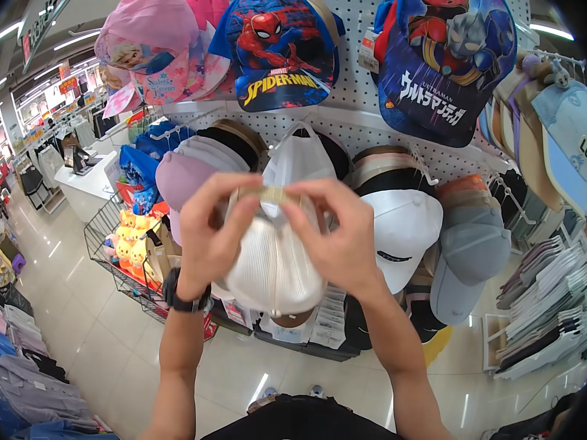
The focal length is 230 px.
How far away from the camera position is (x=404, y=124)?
0.234 m

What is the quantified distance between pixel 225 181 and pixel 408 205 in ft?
0.872

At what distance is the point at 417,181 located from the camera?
310 millimetres

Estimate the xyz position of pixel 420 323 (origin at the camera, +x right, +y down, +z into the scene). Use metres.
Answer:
(0.415, 0.331, 0.587)

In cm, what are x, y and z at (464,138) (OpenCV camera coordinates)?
(22.0, -10.4, 21.2)

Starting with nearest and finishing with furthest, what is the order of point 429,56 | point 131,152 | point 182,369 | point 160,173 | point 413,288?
point 429,56, point 182,369, point 160,173, point 131,152, point 413,288

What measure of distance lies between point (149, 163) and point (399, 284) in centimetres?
68.8

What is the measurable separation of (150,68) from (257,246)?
0.330m

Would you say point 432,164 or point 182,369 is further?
point 432,164

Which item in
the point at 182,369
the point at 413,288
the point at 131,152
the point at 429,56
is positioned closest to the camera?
the point at 429,56

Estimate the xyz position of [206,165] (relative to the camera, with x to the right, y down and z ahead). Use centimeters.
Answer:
(-17.6, -11.2, 42.3)

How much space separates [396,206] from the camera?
326 mm

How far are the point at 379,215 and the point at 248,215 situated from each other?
0.711 feet

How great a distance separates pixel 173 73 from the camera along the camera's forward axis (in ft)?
0.922

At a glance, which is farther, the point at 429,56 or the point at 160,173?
the point at 160,173

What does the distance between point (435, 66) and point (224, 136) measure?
0.484 metres

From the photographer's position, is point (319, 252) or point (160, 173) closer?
point (319, 252)

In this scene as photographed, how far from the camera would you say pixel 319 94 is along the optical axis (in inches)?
10.48

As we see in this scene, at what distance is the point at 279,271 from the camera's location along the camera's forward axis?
23.5 cm

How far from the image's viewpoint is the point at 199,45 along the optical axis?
0.906 ft

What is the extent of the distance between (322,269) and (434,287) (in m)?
0.368

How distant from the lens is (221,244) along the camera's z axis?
23.0 cm

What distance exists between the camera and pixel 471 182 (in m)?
0.415
